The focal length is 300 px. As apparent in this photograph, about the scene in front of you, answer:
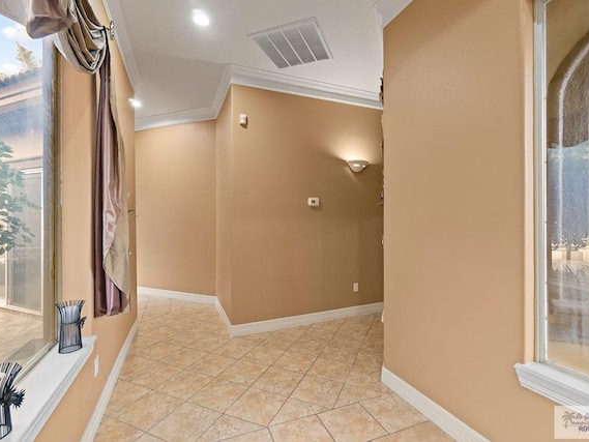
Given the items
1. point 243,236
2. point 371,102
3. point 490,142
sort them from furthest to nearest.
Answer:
1. point 371,102
2. point 243,236
3. point 490,142

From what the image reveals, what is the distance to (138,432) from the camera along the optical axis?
71.9 inches

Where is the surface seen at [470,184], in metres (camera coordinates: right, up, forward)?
(0.96, 0.20, 1.64)

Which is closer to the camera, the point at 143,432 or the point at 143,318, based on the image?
the point at 143,432

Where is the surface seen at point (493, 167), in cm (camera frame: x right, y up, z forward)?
(101, 27, 152)

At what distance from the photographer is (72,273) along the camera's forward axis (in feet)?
5.63

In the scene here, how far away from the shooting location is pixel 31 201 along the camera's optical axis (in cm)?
142

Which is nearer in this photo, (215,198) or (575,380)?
(575,380)

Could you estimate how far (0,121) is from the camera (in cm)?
118

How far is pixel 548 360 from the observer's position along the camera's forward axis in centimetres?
136

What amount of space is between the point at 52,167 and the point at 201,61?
6.80 ft

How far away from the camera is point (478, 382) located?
159 cm

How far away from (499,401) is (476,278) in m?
0.59

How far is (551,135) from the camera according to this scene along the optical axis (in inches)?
54.0

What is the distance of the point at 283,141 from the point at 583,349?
306cm

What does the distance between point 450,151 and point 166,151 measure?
4.37m

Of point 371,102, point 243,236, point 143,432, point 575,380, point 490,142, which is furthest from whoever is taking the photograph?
point 371,102

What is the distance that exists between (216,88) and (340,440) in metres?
3.77

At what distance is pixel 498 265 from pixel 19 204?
221cm

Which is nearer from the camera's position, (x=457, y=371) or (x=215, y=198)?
(x=457, y=371)

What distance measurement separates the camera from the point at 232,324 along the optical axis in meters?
3.34

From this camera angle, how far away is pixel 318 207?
3761mm

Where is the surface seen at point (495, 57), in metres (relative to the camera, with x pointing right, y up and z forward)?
(1.01, 0.82, 1.51)
